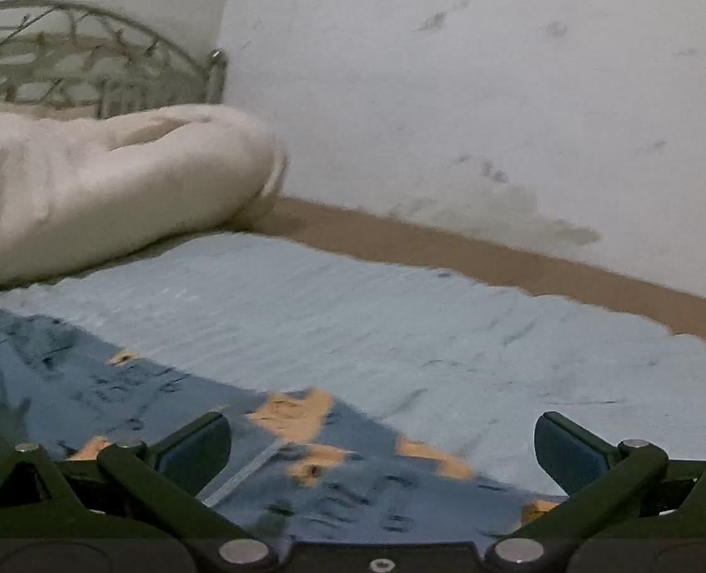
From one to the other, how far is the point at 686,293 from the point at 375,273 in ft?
3.51

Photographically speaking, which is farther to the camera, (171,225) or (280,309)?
(171,225)

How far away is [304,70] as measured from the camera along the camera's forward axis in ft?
5.43

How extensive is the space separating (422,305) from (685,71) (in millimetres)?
1241

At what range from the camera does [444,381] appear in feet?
1.23

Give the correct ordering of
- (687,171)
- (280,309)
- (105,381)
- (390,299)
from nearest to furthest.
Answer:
1. (105,381)
2. (280,309)
3. (390,299)
4. (687,171)

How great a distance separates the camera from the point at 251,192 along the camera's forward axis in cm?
95.9

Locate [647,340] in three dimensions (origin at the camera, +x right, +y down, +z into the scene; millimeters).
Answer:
(351, 63, 481)

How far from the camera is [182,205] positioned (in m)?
0.71

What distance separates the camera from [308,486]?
215 millimetres

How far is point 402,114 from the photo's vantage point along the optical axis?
1515mm

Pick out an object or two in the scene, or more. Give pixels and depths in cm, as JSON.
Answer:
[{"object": "light blue sheet", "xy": [441, 323], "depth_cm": 50.9}, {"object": "stained white wall", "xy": [503, 90], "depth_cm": 133.9}]

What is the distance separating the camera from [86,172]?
0.54 metres

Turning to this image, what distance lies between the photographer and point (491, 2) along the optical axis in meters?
1.29

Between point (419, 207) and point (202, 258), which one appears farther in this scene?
point (419, 207)

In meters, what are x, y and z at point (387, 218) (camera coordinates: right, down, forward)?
(0.119, -0.237, 1.617)

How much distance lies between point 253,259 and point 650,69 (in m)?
1.28

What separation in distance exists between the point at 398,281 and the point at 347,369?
277 millimetres
